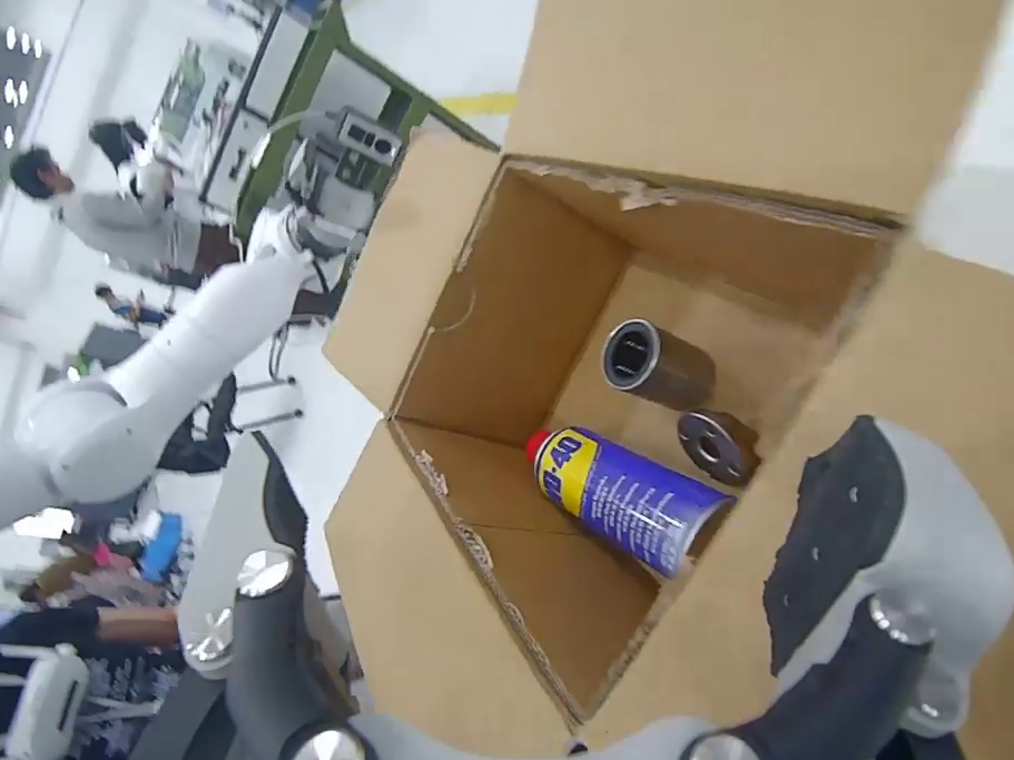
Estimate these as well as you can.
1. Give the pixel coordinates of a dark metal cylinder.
660,366
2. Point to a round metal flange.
714,443
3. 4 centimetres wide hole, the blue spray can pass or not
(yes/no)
No
